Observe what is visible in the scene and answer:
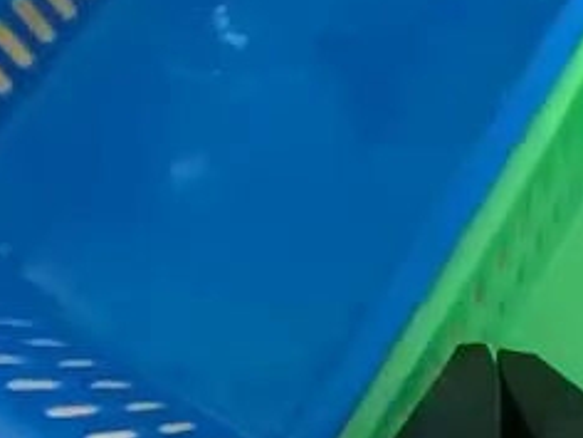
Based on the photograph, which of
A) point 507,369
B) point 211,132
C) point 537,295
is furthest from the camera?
point 211,132

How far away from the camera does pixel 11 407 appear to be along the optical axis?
0.103m

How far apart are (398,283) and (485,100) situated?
0.087 metres

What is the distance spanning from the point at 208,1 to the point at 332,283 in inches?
2.86

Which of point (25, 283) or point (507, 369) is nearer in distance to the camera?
point (507, 369)

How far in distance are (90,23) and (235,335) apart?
80 mm

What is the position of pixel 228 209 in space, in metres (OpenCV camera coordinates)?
(-0.012, -0.002, 0.171)

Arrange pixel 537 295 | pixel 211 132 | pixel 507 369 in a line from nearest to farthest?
pixel 507 369 < pixel 537 295 < pixel 211 132

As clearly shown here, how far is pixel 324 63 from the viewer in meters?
0.180

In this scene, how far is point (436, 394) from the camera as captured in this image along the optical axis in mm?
87

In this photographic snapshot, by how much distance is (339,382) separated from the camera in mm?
93

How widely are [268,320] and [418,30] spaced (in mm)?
73

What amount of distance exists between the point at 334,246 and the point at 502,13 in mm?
67

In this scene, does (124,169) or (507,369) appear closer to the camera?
(507,369)

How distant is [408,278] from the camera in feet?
0.317

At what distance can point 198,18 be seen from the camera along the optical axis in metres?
0.188

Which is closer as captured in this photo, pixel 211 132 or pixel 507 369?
pixel 507 369

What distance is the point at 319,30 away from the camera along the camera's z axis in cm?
18.3

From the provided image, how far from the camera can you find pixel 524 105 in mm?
103

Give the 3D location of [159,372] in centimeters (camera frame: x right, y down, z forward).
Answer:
(-2.5, 3.0, 16.1)

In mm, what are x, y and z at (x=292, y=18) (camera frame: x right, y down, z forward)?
(1, -45, 185)

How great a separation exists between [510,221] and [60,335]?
94 millimetres

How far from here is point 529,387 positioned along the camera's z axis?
8.7 cm
